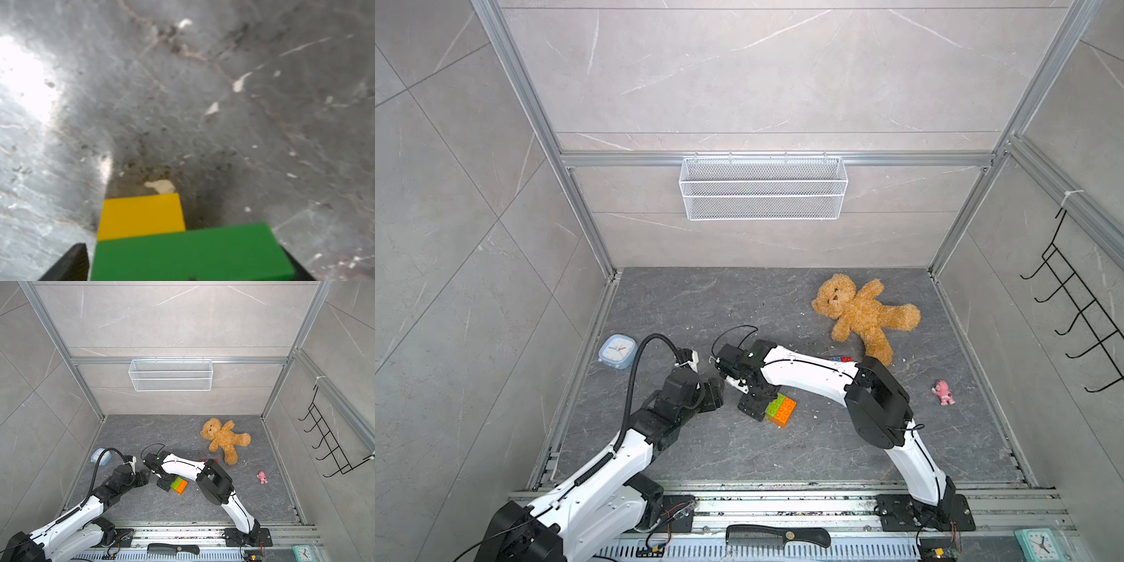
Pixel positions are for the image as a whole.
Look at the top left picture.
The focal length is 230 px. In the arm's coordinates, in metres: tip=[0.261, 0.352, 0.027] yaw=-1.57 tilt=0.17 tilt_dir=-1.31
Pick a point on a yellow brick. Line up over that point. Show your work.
Yellow brick: at (142, 217)
Spot straight below the gripper: (178, 223)
Offset right in the image ≈ -0.016 m
Offset up in the image ≈ 0.022 m
Image right, in the arm's axes = (cos(yaw), sin(yaw)) = (cos(-1.57), sin(-1.57)) = (0.001, -1.000)
Image up, in the arm's axes = (-sin(yaw), cos(yaw)) = (1.000, 0.001)
Move = offset right × image right + offset up × image up = -0.016 × (0.001, -1.000) + 0.022 × (1.000, 0.001) = (0.022, 0.016) m
Goal = tip + move = (0.261, 0.352) + (0.022, 0.016) = (0.283, 0.368) m
Length of the move = √(0.022² + 0.016²) = 0.027 m
Lined up to begin with (within 0.02 m)? 0.027 ≥ 0.02, so no
